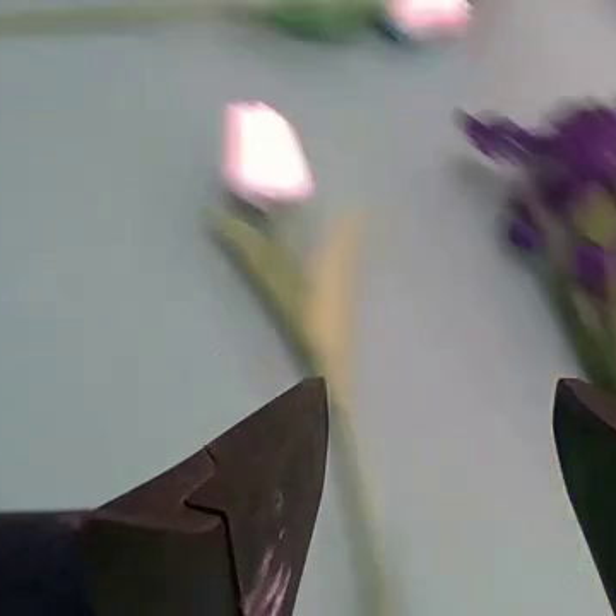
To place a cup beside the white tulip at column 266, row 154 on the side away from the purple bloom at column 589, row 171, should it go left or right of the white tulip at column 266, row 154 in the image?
left
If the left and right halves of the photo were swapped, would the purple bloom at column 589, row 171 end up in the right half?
no
